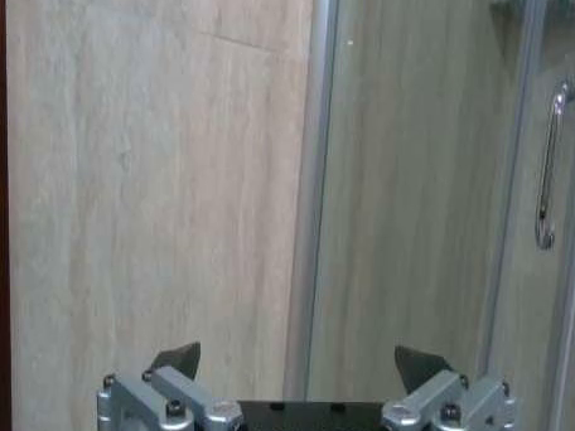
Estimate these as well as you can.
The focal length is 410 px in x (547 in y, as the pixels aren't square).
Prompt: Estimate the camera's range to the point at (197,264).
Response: 72.2 centimeters.

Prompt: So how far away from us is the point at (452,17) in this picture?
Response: 61.3 centimeters.

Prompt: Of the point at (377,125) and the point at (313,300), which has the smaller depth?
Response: The point at (377,125).

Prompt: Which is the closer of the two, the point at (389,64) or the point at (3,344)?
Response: The point at (3,344).

